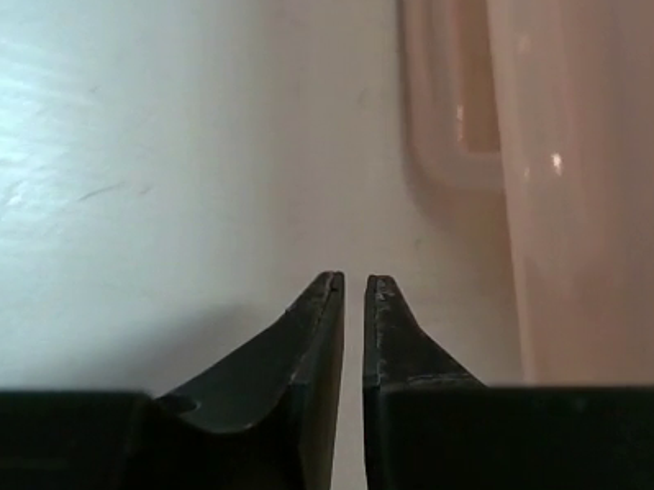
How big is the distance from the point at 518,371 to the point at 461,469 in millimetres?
247

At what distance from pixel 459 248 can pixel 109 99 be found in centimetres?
14.2

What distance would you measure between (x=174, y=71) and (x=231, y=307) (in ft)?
0.210

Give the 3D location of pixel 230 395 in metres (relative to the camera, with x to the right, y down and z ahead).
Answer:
(-0.012, 0.018, 0.081)

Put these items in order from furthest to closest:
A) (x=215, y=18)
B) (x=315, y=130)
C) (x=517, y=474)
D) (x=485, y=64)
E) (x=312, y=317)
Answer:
(x=485, y=64), (x=315, y=130), (x=215, y=18), (x=312, y=317), (x=517, y=474)

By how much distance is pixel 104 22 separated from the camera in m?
0.155

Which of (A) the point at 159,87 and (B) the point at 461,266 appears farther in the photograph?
(B) the point at 461,266

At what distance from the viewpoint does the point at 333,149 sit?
0.204 metres

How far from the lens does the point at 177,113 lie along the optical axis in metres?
0.168

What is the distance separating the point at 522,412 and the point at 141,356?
0.458 ft

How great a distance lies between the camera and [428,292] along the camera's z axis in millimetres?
234

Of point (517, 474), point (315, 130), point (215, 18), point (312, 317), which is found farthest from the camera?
point (315, 130)

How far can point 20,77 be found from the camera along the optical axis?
143 millimetres

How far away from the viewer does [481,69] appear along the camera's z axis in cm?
23.1

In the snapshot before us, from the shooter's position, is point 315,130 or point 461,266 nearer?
point 315,130

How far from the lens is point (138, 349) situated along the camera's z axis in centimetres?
16.0

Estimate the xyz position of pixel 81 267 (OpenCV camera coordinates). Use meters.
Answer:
(-0.056, 0.005, 0.152)

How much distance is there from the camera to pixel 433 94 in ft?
0.750

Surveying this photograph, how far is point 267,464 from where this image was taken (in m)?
0.082

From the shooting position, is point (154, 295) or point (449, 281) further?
point (449, 281)

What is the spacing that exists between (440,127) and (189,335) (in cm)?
11.7

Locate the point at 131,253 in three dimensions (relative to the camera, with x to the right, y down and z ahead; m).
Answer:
(-0.047, 0.002, 0.159)

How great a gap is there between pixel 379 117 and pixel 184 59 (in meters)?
0.074
